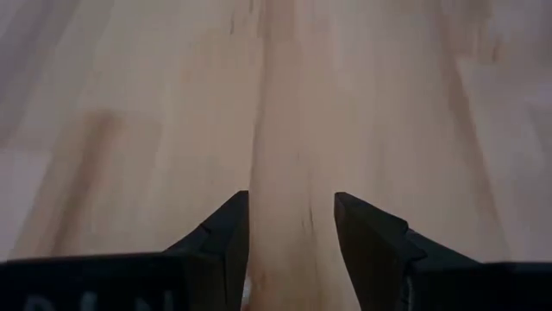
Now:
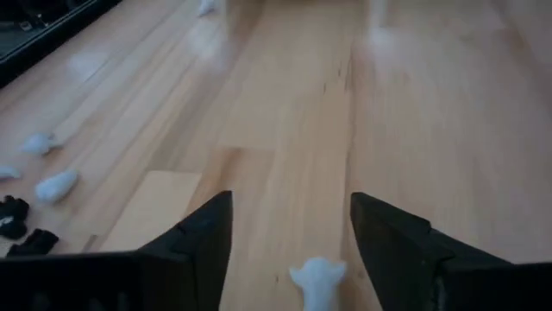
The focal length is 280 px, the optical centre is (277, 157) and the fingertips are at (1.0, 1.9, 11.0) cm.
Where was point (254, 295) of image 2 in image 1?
out of view
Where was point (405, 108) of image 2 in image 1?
[321, 67]
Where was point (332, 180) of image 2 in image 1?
[236, 162]
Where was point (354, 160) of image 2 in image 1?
[263, 134]
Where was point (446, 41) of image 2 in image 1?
out of view
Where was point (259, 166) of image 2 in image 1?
[140, 141]
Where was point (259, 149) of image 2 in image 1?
[140, 115]
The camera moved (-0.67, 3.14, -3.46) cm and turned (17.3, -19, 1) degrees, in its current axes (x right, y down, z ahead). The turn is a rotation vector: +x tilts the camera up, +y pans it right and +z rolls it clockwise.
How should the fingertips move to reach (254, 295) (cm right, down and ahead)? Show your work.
In image 1: out of view, so can't triangulate
Depth ≈ 13.2 cm
Right of the camera = (x − centre x) × depth / focal length = (254 − 277) × 13.2 / 280 = -1.1 cm
Down from the camera = (y − centre y) × depth / focal length = (295 − 157) × 13.2 / 280 = 6.5 cm
From the fingertips = (right, down, depth) − fingertips = (-1.1, 6.5, 13.2) − (1.0, 1.9, 11.0) = (-2.1, 4.6, 2.2) cm
Between the fingers? no
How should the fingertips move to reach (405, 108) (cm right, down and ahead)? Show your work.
In image 1: (321, 67)
Lens distortion: small
With the camera's turn undone = (321, 67) rotated by (-17.3, 19, -1) degrees = (420, 149)
Disparity in y = 149 − 108 = 41 px
Pixels from centre = 149 − 157 = -8 px
Depth = (focal length × move down − pixels from centre × move ahead) / disparity = (280 × 3.14 − (-8) × (-3.46)) / 41 = (879.2 − 27.68) / 41 = 851.52 / 41 = 20.8 cm
Right of the camera = (x − centre x) × depth / focal length = (405 − 277) × 20.8 / 280 = 9.5 cm
Down from the camera = (y − centre y) × depth / focal length = (108 − 157) × 20.8 / 280 = -3.6 cm
From the fingertips = (right, down, depth) − fingertips = (9.5, -3.6, 20.8) − (1.0, 1.9, 11.0) = (8.5, -5.5, 9.8) cm
Between the fingers? no
